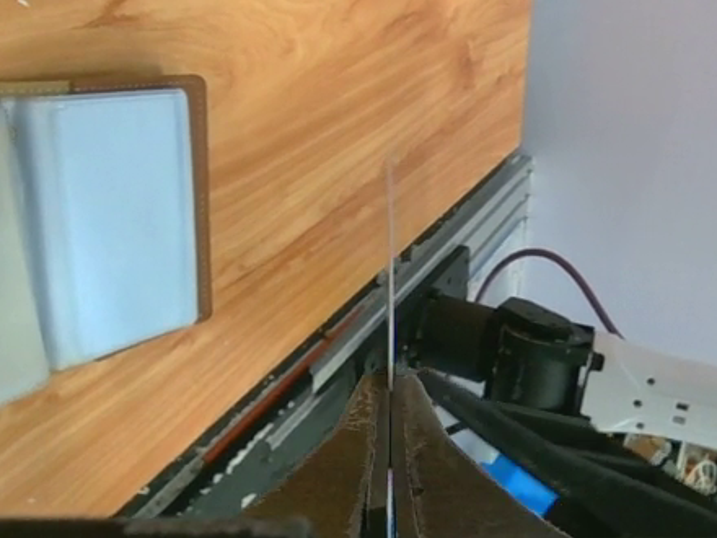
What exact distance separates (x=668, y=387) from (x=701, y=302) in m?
0.346

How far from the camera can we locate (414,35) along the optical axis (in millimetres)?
471

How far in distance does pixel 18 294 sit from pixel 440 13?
14.52 inches

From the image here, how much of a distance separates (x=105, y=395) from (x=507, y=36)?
491 mm

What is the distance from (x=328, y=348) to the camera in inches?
18.32

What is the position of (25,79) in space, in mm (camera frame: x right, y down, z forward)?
(-107, -61, 235)

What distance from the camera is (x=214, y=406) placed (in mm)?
363

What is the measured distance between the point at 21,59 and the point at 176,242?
0.270 feet

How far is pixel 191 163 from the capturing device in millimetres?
277

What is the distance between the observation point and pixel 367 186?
0.461 m

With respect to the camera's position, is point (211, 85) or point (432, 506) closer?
point (432, 506)

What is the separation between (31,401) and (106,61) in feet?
0.417

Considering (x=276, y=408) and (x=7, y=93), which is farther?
(x=276, y=408)

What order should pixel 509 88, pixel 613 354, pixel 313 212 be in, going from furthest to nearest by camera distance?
pixel 509 88, pixel 613 354, pixel 313 212

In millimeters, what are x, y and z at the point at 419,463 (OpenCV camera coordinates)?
(8, 26, 93)

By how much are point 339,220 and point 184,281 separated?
0.164 m

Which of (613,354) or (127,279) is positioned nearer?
(127,279)

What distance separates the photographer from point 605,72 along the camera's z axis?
71.1 centimetres

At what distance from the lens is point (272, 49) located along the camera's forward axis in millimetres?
343

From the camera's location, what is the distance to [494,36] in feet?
1.992

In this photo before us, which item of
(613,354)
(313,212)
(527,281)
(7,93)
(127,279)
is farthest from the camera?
(527,281)

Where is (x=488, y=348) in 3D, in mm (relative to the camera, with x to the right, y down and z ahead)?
(99, 60, 531)

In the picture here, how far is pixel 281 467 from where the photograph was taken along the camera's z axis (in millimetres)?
442
